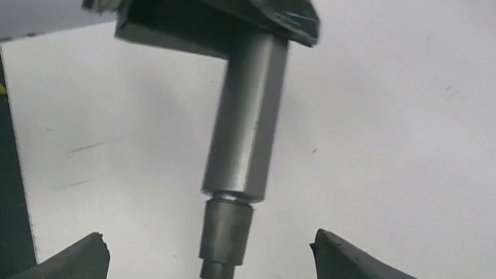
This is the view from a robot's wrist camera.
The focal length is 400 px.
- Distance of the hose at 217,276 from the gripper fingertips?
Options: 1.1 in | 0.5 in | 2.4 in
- 1.1 in
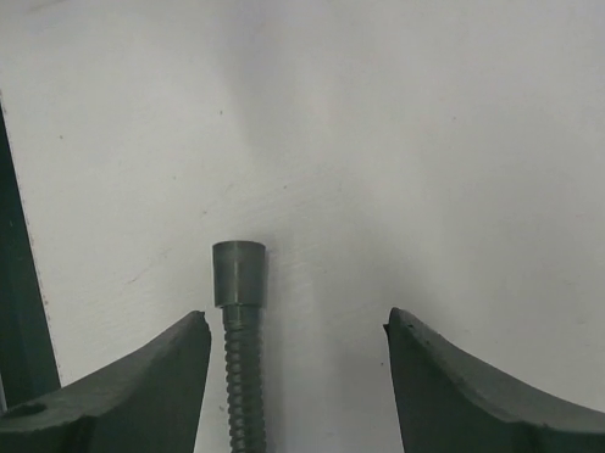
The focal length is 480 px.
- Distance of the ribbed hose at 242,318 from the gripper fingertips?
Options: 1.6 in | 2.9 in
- 1.6 in
